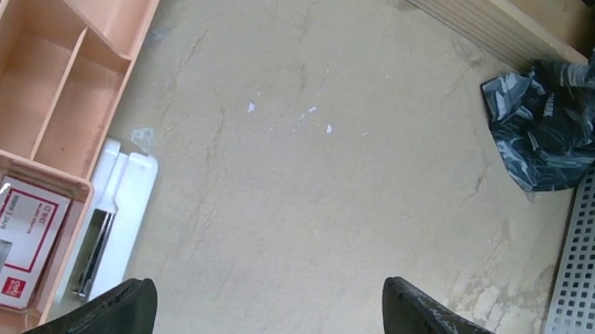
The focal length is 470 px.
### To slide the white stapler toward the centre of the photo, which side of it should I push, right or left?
left

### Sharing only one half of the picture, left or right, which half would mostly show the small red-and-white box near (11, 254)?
left

